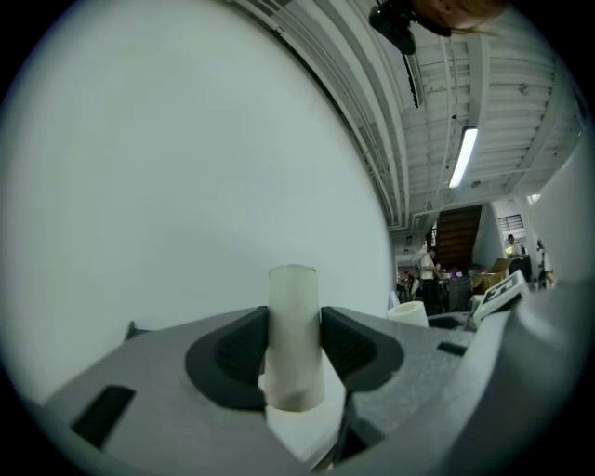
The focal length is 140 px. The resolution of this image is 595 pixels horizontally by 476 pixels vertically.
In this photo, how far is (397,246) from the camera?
198.96 inches

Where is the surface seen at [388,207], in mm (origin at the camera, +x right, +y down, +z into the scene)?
(1839, -586, 2555)

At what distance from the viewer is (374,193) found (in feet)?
5.858

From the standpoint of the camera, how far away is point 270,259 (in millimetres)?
259

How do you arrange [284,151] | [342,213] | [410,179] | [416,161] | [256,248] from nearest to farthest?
1. [256,248]
2. [284,151]
3. [342,213]
4. [416,161]
5. [410,179]

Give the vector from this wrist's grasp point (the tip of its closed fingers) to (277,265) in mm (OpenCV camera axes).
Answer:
(-49, 4, 162)

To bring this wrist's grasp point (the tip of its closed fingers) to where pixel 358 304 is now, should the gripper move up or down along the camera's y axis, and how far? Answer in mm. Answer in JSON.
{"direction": "down", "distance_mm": 304}

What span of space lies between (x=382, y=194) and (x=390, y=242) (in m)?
1.382

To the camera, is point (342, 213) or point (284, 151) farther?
point (342, 213)

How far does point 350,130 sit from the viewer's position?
4.215ft

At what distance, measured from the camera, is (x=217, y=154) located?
0.198 metres

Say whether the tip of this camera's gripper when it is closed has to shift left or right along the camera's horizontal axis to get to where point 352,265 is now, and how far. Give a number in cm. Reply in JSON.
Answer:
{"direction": "right", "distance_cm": 25.3}

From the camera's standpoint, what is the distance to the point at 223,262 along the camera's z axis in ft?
0.624

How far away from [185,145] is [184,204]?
0.314ft

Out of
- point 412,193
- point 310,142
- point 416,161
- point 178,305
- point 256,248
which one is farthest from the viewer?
point 412,193

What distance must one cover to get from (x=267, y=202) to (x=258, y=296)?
0.180 meters

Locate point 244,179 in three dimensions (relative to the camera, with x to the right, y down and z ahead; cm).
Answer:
(-9.8, -10.4, 23.9)

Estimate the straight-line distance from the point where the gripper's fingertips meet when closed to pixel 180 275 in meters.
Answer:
0.158

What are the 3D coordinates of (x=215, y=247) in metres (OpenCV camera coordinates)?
(-0.119, 0.016, 0.183)

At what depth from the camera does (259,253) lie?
0.799ft

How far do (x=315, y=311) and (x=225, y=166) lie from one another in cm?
25.0

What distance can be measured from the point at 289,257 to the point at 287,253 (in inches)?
0.45

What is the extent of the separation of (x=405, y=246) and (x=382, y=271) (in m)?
4.930

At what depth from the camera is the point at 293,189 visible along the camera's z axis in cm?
35.1

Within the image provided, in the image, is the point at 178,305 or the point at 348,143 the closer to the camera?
the point at 178,305

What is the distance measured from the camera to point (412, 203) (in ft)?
8.709

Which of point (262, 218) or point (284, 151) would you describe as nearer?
point (262, 218)
